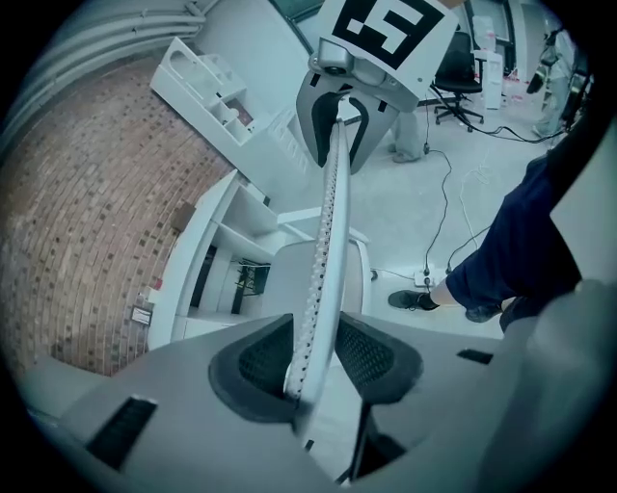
How far back from the lens is the surface at (377, 293)? Give it in meters. -> 0.77 m
Depth of the surface at (256, 125) from the viewer? Give it in meters. -> 1.52 m
How long would a straight line from the surface at (267, 228) to the surface at (227, 298) be? Give it in meters. -> 0.73 m
Give me the depth of the surface at (242, 227). Give it in meters. -> 1.33 m
I'd like the distance from the camera to the surface at (267, 228). Give it in meters. -> 1.31 m
